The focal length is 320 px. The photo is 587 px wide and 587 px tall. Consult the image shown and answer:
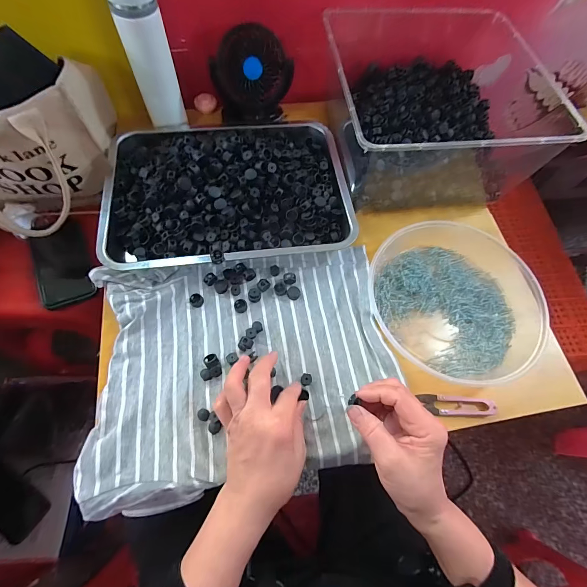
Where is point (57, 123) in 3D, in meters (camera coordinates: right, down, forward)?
(-0.308, -0.222, 0.421)

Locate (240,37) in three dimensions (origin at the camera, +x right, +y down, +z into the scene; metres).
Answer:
(-0.076, -0.368, 0.464)

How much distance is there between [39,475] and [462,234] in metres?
0.879

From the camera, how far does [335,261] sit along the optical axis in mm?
466

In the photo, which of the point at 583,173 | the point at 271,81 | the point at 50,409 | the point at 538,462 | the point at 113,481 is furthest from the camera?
the point at 583,173

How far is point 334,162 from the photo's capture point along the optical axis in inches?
19.77

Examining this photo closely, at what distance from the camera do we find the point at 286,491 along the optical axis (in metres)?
0.303

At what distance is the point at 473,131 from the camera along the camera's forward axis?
52.7 centimetres

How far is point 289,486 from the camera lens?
0.304 metres

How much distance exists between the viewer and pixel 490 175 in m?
0.513

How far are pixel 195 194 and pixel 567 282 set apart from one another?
32.30 inches

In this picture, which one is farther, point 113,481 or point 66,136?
point 66,136

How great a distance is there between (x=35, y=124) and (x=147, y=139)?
154 mm

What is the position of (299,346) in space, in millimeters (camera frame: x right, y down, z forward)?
(7, 67, 413)

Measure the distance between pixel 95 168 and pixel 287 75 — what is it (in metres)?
0.339

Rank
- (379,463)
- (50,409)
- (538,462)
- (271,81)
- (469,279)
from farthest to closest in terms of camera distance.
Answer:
1. (538,462)
2. (50,409)
3. (271,81)
4. (469,279)
5. (379,463)

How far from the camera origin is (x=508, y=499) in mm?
821

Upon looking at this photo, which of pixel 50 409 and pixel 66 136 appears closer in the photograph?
pixel 66 136

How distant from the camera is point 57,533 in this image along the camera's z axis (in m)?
0.590

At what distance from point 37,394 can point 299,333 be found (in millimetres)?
610

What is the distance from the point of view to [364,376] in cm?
40.1

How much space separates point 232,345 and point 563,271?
783 millimetres

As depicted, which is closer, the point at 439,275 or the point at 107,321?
the point at 107,321
